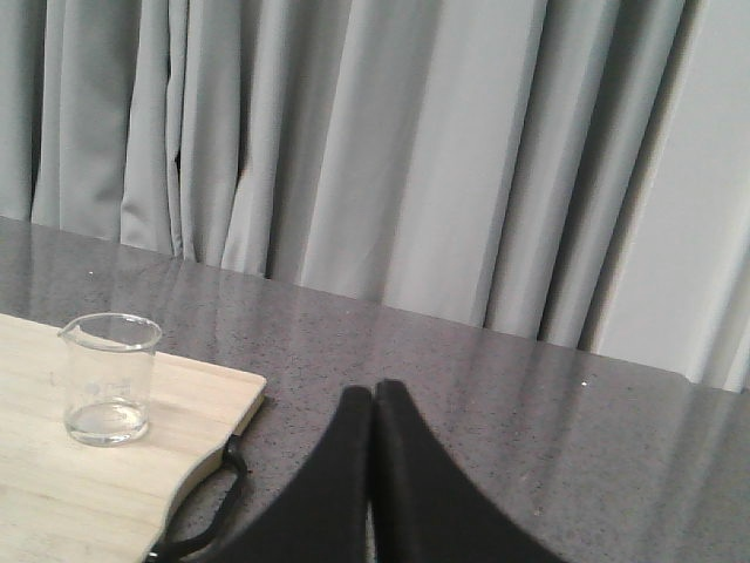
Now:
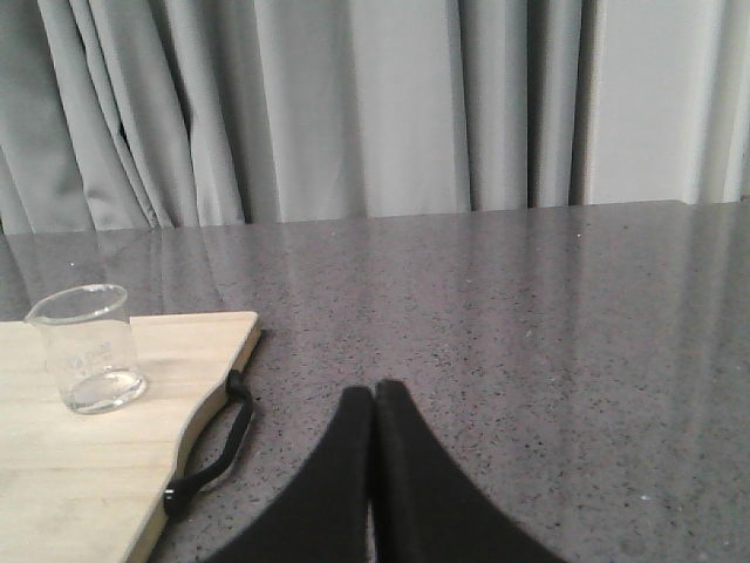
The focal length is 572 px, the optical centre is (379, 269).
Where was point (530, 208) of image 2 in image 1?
[539, 341]
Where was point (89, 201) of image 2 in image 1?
[123, 213]
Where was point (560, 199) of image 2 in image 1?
[570, 342]
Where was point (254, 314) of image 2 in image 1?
[263, 380]
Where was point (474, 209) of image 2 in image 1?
[485, 327]
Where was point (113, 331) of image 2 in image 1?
[138, 367]
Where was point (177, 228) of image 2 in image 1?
[199, 263]
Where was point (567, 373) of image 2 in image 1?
[558, 532]
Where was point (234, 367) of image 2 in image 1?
[235, 432]
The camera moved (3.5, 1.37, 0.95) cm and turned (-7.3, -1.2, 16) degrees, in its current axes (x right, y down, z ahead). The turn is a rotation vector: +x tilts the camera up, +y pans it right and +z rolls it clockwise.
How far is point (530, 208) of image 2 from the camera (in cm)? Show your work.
Match in image 1: (539, 341)
Lens distortion: small
With the camera's turn undone = (539, 341) rotated by (7.3, 1.2, -16) degrees = (555, 220)
Parallax in x = 555 - 530 = 25 px
Pixels from centre = 555 - 379 = 176 px
Depth = (focal length · move right - pixels from centre · move ahead) / parallax = (572 · 3.5 - 176 · 0.95) / 25 = (2002 - 167.2) / 25 = 1834.8 / 25 = 73.4 cm
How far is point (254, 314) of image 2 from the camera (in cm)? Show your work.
Match in image 1: (263, 380)
Lens distortion: small
With the camera's turn undone = (263, 380) rotated by (7.3, 1.2, -16) degrees = (302, 332)
Parallax in x = 302 - 254 = 48 px
Pixels from centre = 302 - 379 = -77 px
Depth = (focal length · move right - pixels from centre · move ahead) / parallax = (572 · 3.5 - (-77) · 0.95) / 48 = (2002 - (-73.15)) / 48 = 2075.15 / 48 = 43.2 cm
